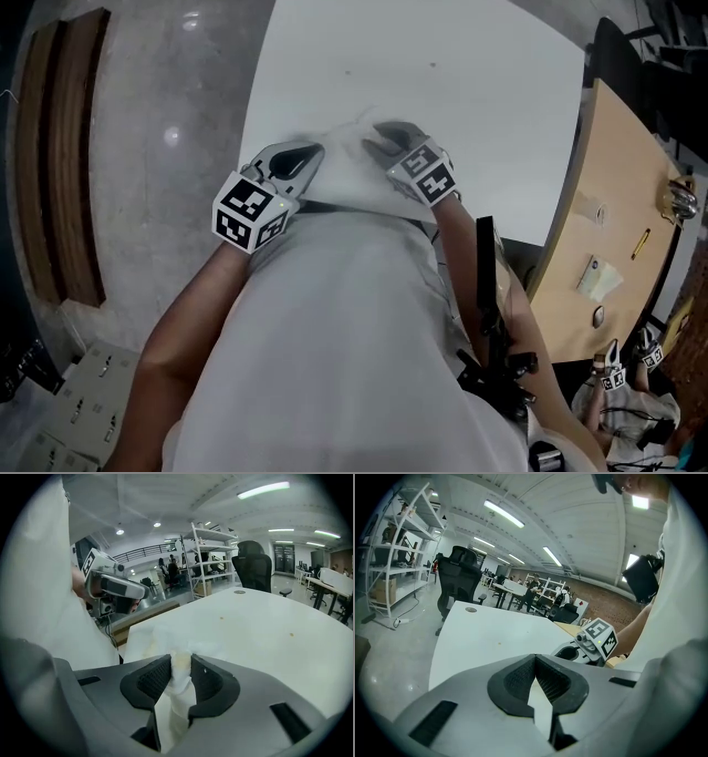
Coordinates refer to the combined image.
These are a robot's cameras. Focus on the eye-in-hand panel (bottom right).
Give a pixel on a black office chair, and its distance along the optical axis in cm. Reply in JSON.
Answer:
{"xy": [460, 576], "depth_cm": 58.2}

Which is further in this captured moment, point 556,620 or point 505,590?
point 505,590

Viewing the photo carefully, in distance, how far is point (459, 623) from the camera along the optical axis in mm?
239

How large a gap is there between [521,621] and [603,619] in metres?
3.808

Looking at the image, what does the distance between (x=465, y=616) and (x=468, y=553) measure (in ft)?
2.168

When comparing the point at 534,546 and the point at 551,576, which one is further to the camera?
the point at 551,576

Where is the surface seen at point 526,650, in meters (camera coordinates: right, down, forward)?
(-0.023, 0.131, 0.287)

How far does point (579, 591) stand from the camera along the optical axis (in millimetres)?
3657

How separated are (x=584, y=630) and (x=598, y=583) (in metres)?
3.935

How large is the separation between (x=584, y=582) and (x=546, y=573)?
240.4 cm

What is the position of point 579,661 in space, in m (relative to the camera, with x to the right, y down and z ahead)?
(0.111, 0.113, 0.168)

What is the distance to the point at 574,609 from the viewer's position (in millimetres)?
1689

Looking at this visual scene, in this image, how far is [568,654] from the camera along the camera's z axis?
22.1 cm

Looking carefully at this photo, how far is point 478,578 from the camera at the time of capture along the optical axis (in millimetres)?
668

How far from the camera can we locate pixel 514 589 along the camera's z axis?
2.350m

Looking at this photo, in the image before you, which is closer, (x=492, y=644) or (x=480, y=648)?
(x=480, y=648)

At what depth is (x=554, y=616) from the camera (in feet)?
6.315

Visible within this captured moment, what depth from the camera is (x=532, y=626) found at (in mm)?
507
